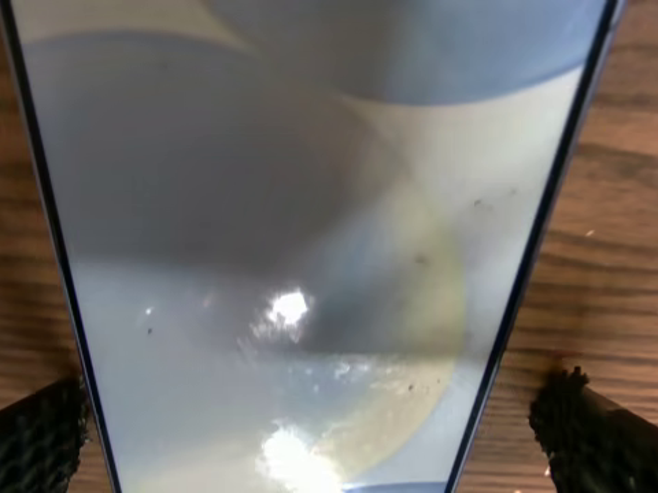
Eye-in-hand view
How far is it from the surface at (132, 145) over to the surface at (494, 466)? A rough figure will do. 11 centimeters
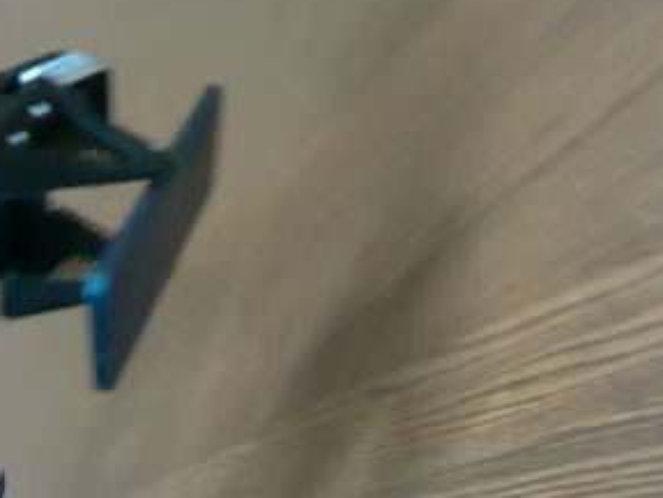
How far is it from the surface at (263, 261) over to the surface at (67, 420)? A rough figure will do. 45 centimeters
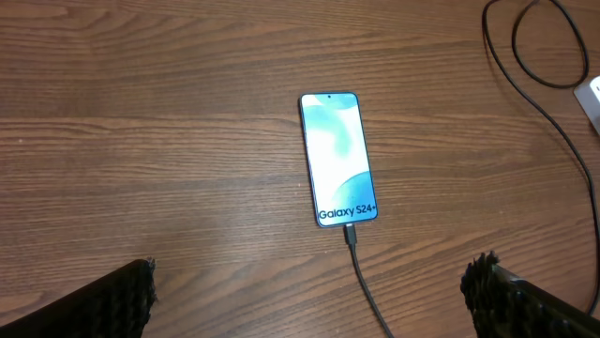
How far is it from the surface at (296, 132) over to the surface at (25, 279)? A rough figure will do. 29 centimeters
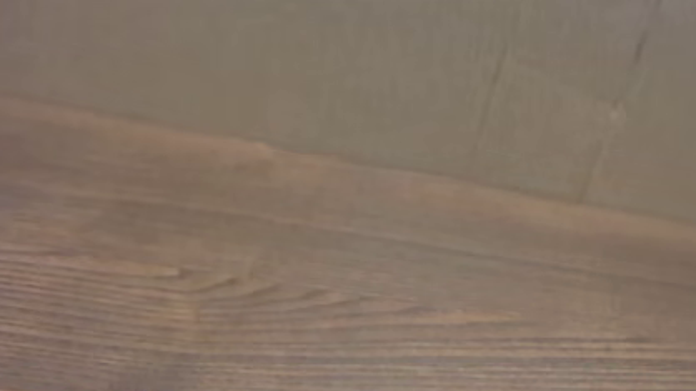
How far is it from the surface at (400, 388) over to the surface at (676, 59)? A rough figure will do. 49 centimeters
